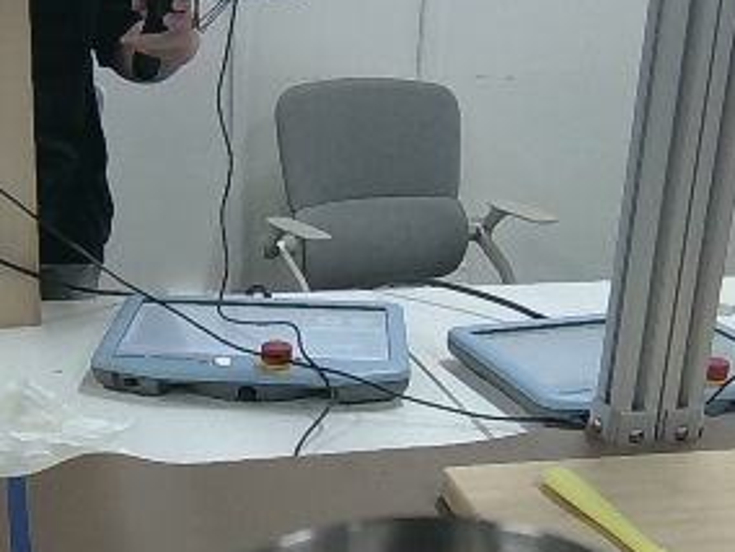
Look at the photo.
Looking at this photo, what's the depth of point (573, 377)? [m] Tell me briefly. 1.12m.
what is distance of point (405, 224) to the camera
[m] Tell me briefly. Approximately 2.52m.
How far are point (405, 224) and point (252, 333) from each other? [m] Tell me briefly. Approximately 1.35m.
What's the camera's distance to point (252, 333)? [m] Tell me briefly. 1.19m.
